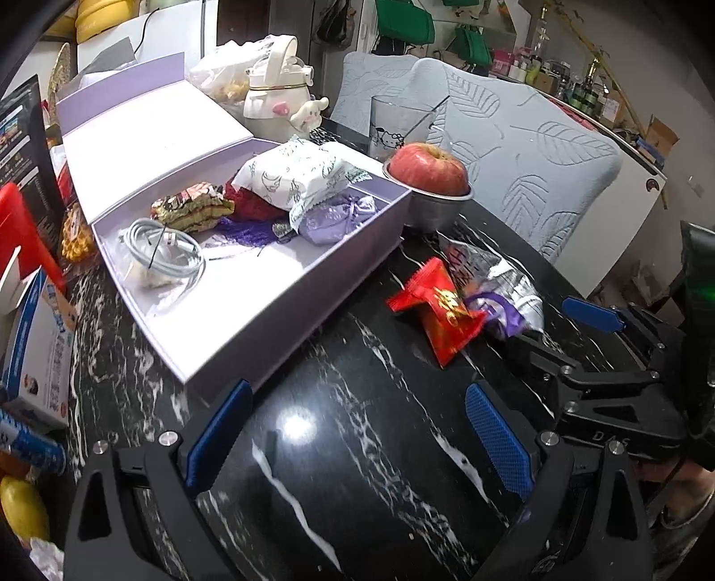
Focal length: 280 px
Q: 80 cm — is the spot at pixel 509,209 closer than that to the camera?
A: yes
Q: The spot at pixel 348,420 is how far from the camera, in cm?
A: roughly 15.3 cm
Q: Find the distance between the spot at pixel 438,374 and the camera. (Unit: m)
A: roughly 0.178 m
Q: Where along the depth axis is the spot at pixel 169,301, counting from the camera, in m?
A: roughly 0.184 m
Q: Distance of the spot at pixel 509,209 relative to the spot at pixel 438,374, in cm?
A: roughly 37.2 cm
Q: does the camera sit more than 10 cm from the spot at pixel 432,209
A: yes
